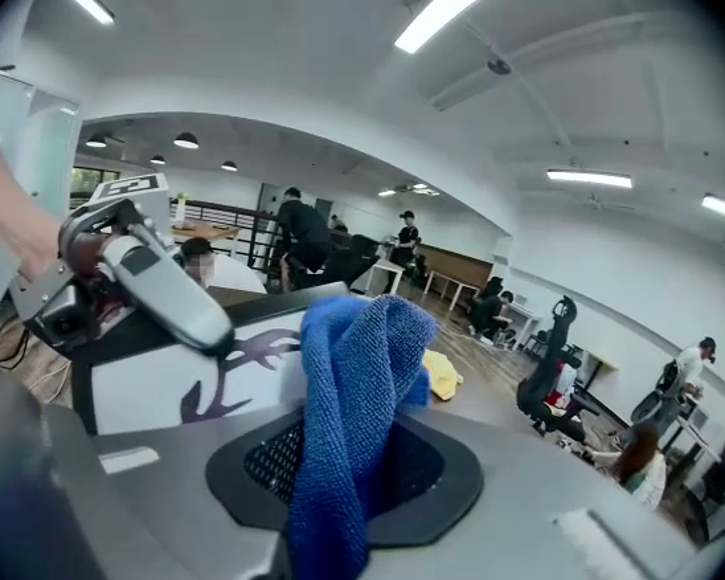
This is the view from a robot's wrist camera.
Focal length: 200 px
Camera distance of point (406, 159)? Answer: Approx. 258.1 cm.
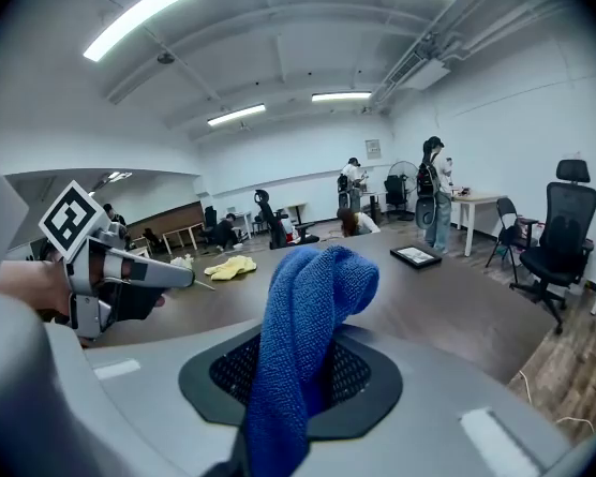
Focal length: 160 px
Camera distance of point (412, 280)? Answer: Approx. 39.5 cm.
